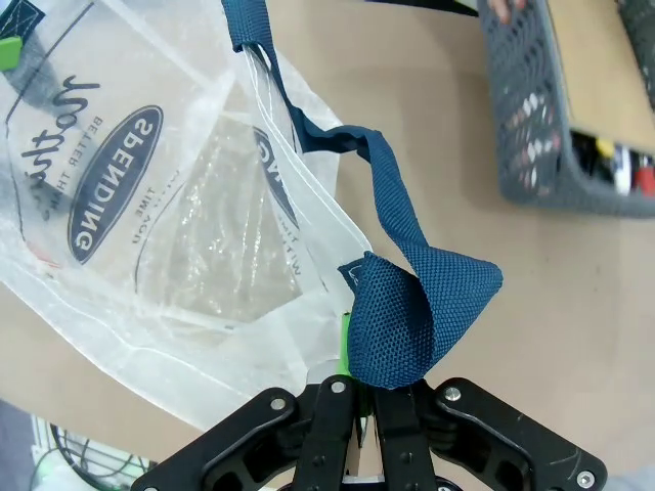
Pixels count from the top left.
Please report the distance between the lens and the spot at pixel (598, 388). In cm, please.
34.3 centimeters from the camera.
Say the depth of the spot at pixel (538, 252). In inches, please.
I'd estimate 14.3 inches.
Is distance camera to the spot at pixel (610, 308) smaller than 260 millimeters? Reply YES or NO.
NO
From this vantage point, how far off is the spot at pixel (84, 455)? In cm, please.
Its depth is about 75.8 centimeters.
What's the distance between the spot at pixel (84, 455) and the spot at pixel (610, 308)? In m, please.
About 1.205 meters apart.
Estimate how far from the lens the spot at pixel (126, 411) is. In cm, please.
I'd estimate 35.8 centimeters.
